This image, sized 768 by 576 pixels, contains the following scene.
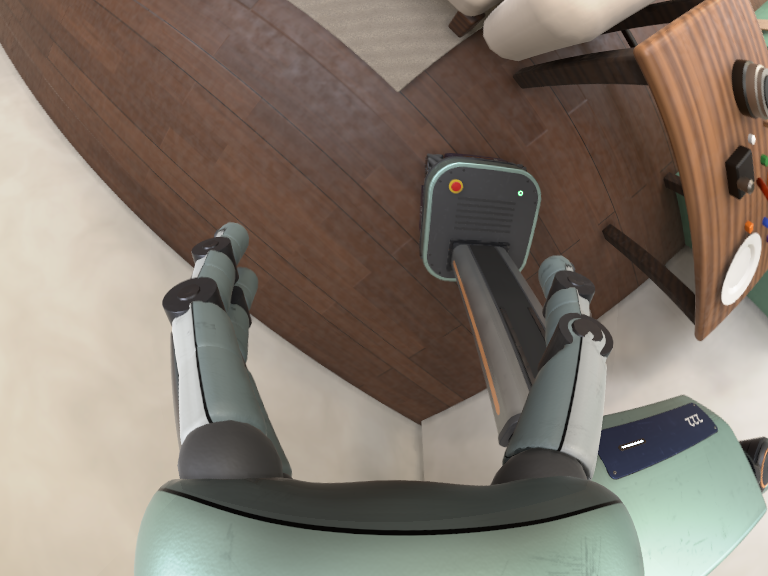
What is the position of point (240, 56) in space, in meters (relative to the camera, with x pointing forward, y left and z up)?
(0.862, 0.588, 0.949)

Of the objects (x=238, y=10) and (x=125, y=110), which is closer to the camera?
(x=238, y=10)

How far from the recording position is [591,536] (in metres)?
0.02

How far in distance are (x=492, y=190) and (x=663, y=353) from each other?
51.43 inches

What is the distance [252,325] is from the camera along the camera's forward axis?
5.122 feet

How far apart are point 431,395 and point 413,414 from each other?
0.885 ft

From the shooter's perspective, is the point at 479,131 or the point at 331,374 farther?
the point at 331,374

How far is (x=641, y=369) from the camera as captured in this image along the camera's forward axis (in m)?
1.12

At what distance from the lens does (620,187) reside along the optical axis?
42.94 inches

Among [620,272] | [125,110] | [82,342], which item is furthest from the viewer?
[620,272]

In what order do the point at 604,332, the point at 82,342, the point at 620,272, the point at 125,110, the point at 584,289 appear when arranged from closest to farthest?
1. the point at 604,332
2. the point at 584,289
3. the point at 82,342
4. the point at 125,110
5. the point at 620,272

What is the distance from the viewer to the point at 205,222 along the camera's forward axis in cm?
128.5

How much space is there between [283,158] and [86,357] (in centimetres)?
117.1

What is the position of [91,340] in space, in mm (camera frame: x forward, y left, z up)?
(776, 1181, -212)

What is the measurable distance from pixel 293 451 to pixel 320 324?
70.0 centimetres

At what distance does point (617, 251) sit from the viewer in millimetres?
1282

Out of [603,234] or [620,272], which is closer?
[603,234]

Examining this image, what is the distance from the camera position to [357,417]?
5.727 feet

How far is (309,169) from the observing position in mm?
1151

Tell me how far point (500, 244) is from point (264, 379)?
1282mm

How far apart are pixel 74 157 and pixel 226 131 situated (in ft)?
3.89

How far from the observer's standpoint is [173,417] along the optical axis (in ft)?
3.02

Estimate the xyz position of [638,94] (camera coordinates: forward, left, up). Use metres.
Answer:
(0.817, -1.195, 0.909)
